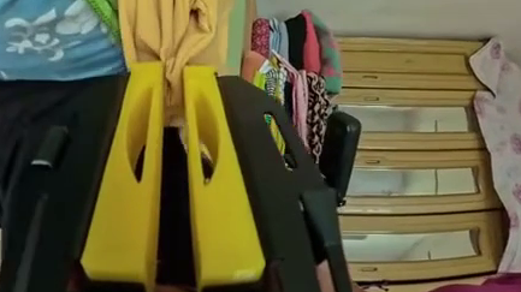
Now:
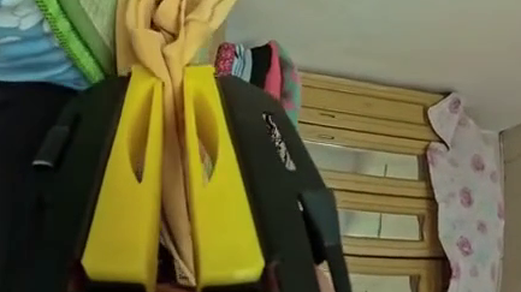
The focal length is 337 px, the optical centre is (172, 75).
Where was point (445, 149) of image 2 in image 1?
[492, 97]
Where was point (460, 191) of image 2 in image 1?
[510, 138]
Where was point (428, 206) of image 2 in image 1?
[481, 156]
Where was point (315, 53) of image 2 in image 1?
[349, 16]
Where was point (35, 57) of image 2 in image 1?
[95, 55]
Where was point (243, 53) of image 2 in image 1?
[278, 27]
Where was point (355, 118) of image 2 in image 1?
[398, 76]
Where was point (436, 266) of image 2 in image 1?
[494, 217]
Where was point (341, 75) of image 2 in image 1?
[378, 34]
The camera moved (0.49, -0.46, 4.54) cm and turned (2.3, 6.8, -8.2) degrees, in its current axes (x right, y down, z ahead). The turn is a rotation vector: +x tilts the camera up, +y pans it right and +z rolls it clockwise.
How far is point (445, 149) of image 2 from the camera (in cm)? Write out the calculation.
Same point in image 1: (492, 97)
Lens distortion: too large to triangulate
Depth by eye: about 235.5 cm
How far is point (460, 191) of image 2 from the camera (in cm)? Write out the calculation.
Same point in image 1: (510, 138)
Lens distortion: too large to triangulate
Depth by eye: about 215.6 cm
